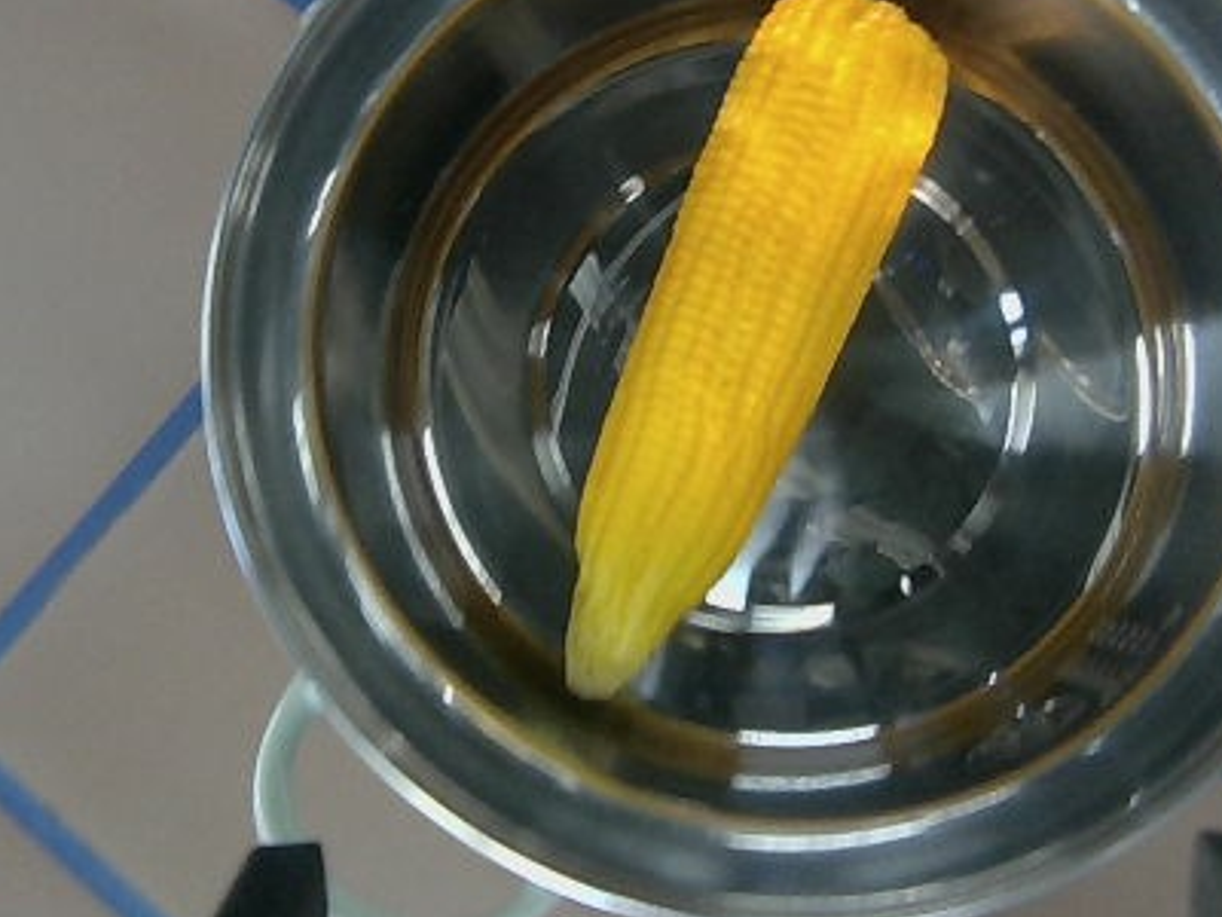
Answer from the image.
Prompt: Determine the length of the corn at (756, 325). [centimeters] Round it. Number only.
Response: 18

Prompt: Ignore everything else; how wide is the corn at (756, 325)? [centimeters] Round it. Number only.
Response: 5

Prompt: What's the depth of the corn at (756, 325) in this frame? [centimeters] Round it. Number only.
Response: 32

